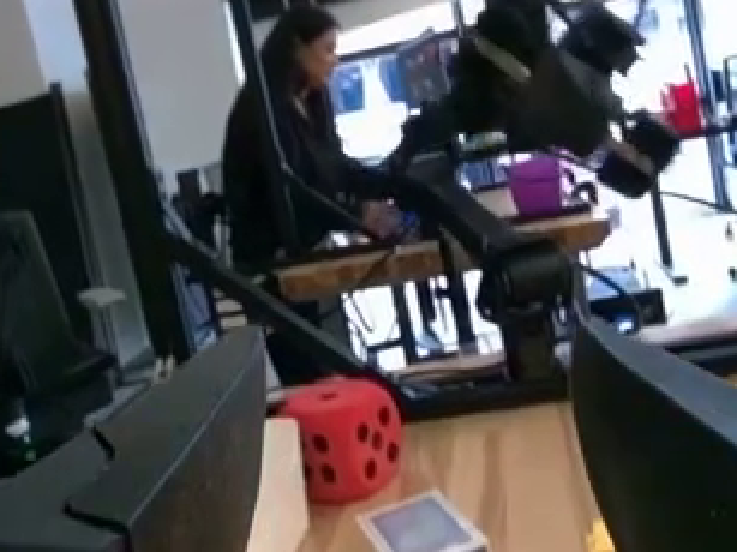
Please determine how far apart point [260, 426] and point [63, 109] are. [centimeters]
447.5 centimeters.

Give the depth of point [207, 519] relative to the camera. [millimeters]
80 millimeters.

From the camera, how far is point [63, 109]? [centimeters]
416.5 centimeters.

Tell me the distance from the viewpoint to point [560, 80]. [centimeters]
55.9 centimeters.

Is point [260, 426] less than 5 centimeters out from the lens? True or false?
False.

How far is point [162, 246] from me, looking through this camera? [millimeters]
783 millimeters.

